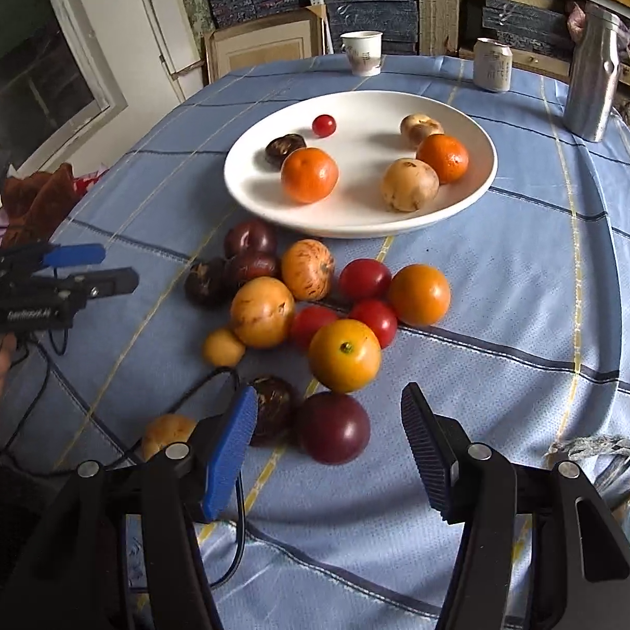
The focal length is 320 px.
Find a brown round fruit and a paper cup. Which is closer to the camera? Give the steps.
Brown round fruit: pixel (263, 304), depth ≈ 18.2 cm
Paper cup: pixel (361, 47), depth ≈ 41.3 cm
Comparison: 18.2 < 41.3
Answer: brown round fruit
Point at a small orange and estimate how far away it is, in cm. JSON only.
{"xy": [442, 152], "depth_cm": 23.1}
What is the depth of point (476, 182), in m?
0.227
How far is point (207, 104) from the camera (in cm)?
50.0
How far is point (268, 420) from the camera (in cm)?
16.1
